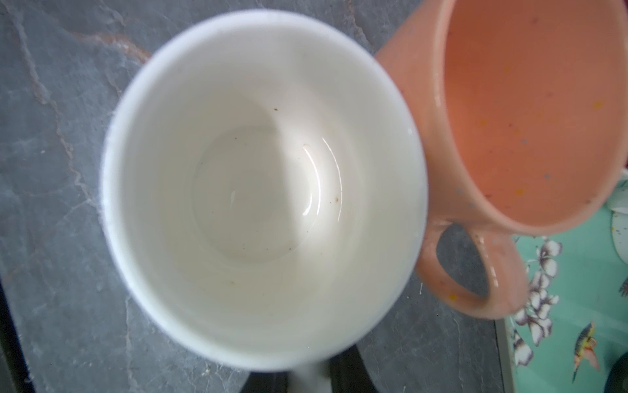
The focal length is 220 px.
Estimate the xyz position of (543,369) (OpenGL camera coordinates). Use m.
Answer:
(0.220, -0.152, -0.204)

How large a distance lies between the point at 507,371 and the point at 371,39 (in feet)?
0.94

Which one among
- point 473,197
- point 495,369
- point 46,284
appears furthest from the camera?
point 495,369

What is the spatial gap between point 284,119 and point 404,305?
0.520 feet

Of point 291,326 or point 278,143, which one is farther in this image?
point 278,143

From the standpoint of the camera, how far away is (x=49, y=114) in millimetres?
114

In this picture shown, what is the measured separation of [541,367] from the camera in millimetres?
203

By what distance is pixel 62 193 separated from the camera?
0.12 m

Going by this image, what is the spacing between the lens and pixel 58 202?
0.384ft

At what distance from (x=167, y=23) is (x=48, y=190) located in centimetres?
10.7

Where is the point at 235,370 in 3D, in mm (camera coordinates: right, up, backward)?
(-47, -107, -144)

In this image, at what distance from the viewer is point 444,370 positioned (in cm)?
18.4

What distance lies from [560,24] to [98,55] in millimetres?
209

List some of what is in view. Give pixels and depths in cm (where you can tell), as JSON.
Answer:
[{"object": "orange mug", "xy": [530, 115]}, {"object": "white mug", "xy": [265, 190], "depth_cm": 11.7}]

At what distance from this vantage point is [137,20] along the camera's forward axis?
0.398 feet

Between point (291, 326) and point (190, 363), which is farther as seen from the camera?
point (190, 363)

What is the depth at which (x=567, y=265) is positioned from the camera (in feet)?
0.67

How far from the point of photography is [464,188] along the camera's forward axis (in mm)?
66
